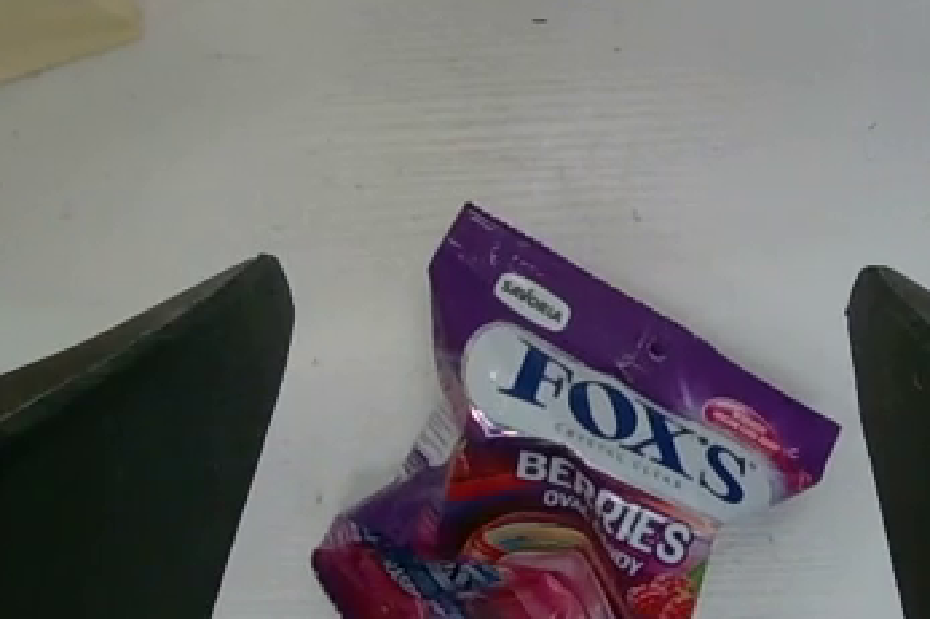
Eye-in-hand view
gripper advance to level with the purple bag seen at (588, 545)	23 mm
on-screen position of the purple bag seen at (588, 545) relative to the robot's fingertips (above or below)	below
